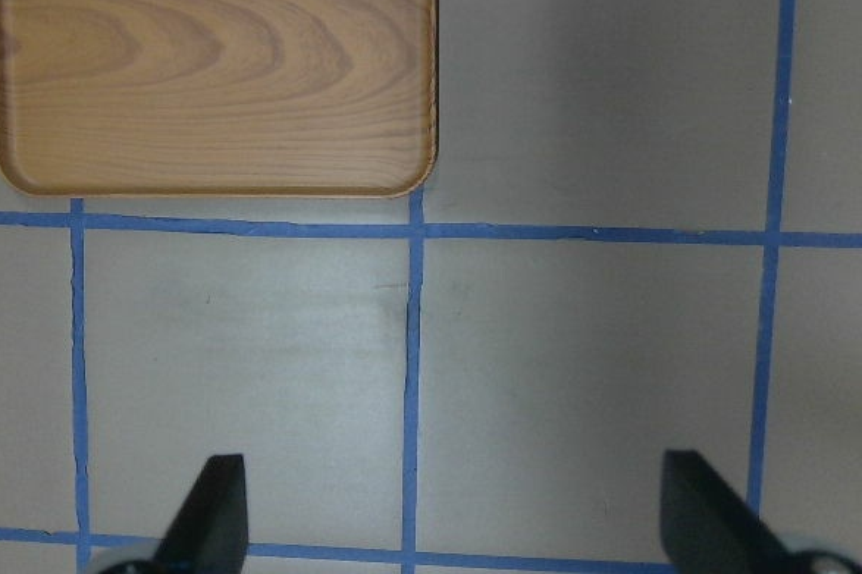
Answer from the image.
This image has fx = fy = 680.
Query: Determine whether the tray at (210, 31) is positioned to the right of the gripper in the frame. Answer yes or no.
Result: No
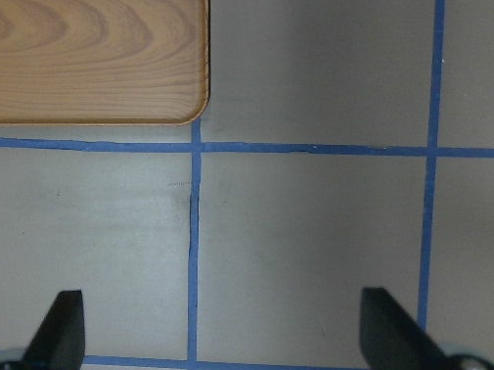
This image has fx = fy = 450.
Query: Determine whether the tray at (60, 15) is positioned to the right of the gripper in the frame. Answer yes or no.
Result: No
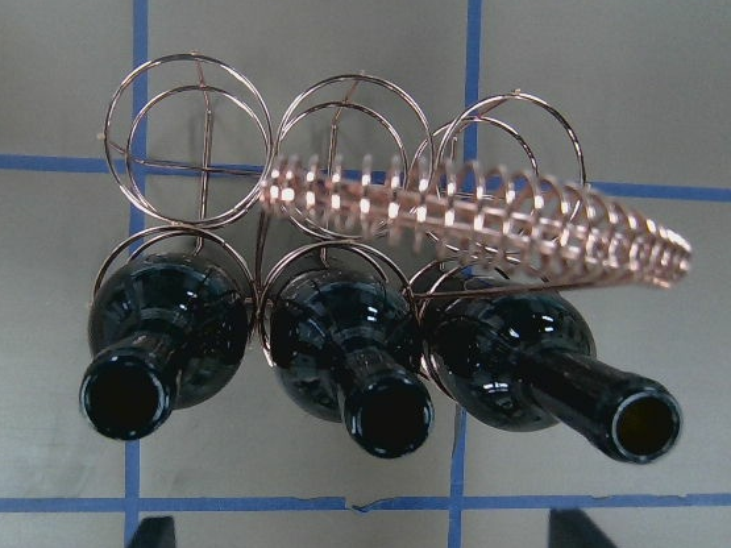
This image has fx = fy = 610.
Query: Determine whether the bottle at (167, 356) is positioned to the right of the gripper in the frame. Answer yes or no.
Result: No
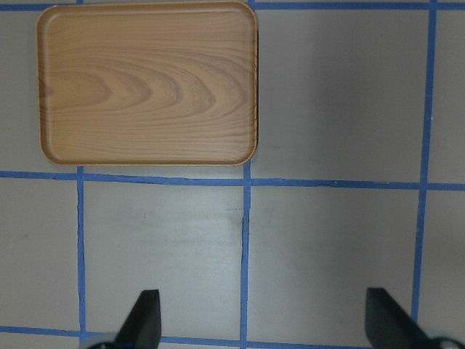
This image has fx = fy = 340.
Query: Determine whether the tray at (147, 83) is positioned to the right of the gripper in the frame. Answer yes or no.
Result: No
